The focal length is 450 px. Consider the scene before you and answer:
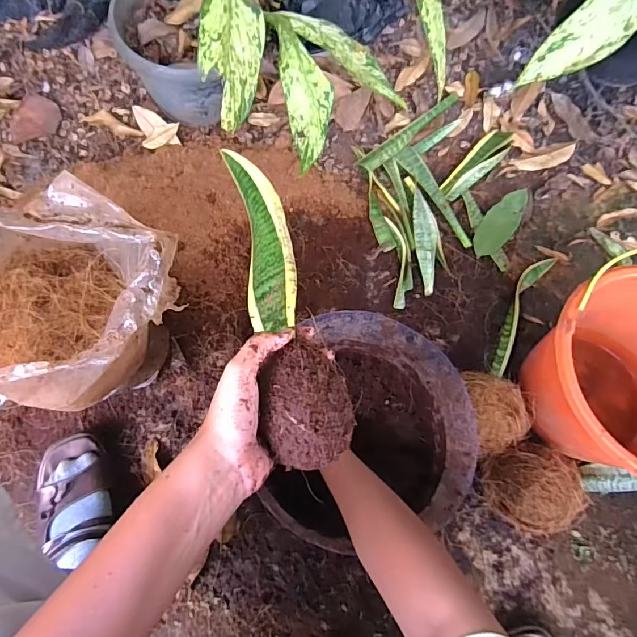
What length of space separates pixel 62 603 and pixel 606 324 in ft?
2.667

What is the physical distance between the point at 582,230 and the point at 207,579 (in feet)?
2.845

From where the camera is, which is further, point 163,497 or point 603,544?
point 603,544

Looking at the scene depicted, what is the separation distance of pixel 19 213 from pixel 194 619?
0.560m

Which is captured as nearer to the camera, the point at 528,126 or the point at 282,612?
the point at 282,612

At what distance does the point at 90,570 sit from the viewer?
9.33 inches

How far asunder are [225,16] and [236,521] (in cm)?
64.2

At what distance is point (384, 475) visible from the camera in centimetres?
59.4

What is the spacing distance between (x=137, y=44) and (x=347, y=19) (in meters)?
0.384

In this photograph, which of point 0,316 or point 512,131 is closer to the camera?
point 0,316

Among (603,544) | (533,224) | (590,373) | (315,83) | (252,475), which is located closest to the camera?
(252,475)

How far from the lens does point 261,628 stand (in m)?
0.599

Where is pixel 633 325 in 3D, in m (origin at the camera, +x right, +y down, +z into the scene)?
(0.480, 0.010, 0.735)

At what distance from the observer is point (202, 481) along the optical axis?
27.4 cm

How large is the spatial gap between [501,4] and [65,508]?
1.195m

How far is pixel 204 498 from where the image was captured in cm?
27.4

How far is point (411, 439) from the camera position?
582 millimetres

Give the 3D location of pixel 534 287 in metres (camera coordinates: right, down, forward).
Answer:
(0.375, -0.054, 0.824)

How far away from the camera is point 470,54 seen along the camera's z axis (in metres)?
0.939

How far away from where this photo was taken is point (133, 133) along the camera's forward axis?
82.3cm

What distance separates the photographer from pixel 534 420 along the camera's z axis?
685mm

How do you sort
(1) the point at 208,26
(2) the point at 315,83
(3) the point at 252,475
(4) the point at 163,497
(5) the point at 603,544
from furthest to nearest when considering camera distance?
(5) the point at 603,544 > (2) the point at 315,83 > (1) the point at 208,26 > (3) the point at 252,475 > (4) the point at 163,497

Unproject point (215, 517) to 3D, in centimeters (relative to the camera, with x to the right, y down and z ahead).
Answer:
(-6.6, 12.5, 27.9)
